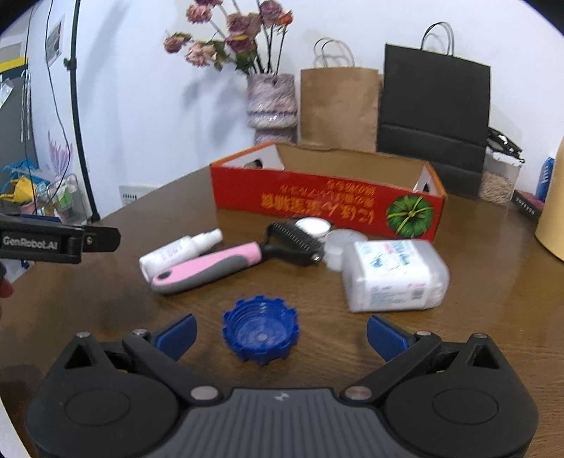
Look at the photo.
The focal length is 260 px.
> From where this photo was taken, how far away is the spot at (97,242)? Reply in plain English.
About 5.8 inches.
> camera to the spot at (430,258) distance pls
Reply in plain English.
7.9 inches or so.
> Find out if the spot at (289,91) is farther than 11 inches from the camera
Yes
